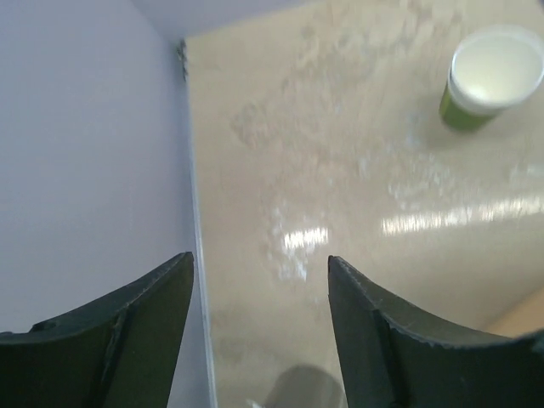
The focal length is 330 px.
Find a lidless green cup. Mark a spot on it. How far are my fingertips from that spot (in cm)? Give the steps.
Where the fingertips would meet: at (259, 261), depth ≈ 14.8 cm
Lidless green cup: at (495, 72), depth ≈ 35.6 cm
Forward = object depth - fingertip depth = 35.6 - 14.8 = 20.8 cm
Right of the fingertips ≈ 24.5 cm
Down from the fingertips ≈ -17.0 cm
Total distance = sqrt(forward^2 + right^2 + down^2) = sqrt(20.8^2 + 24.5^2 + (-17.0)^2) = 36.4 cm
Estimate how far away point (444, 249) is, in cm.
45.1
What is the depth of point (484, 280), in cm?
43.3
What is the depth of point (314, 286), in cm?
48.4
